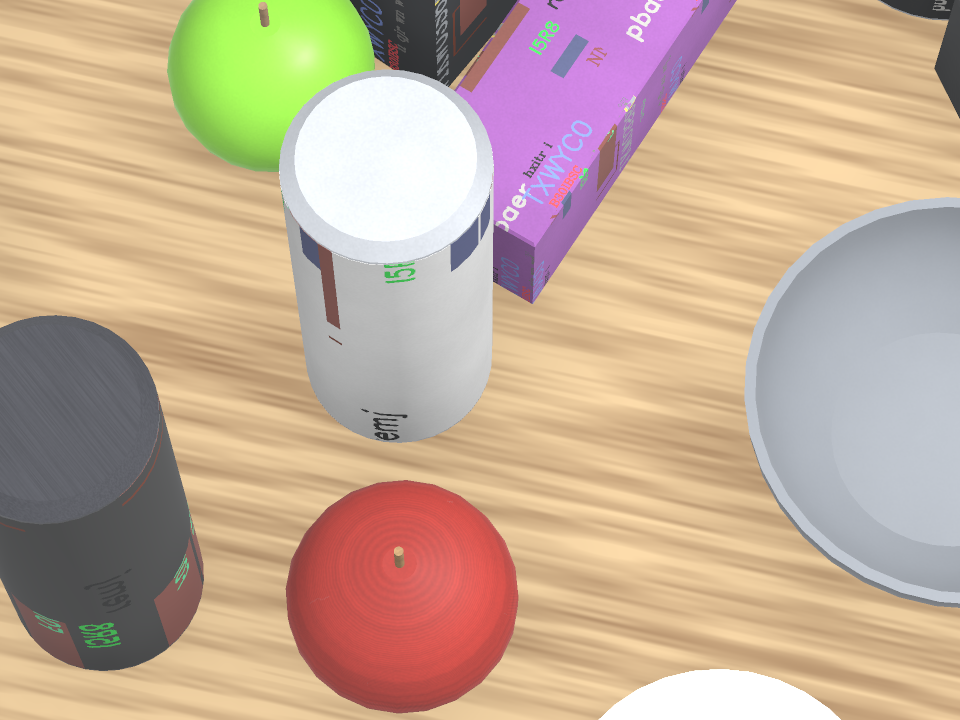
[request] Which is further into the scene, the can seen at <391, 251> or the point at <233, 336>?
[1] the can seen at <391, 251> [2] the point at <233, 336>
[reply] 2
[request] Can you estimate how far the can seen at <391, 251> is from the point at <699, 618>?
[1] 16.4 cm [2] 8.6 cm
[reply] 1
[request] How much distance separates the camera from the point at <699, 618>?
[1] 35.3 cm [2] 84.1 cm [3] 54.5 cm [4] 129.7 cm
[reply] 2
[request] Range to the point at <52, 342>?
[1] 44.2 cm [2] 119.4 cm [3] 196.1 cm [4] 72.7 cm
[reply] 4
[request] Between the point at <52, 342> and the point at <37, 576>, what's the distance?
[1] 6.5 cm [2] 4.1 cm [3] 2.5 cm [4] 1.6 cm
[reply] 1
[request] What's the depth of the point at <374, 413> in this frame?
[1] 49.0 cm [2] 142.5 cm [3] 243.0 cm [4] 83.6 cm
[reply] 4
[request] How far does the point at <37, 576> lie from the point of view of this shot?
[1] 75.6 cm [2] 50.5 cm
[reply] 1
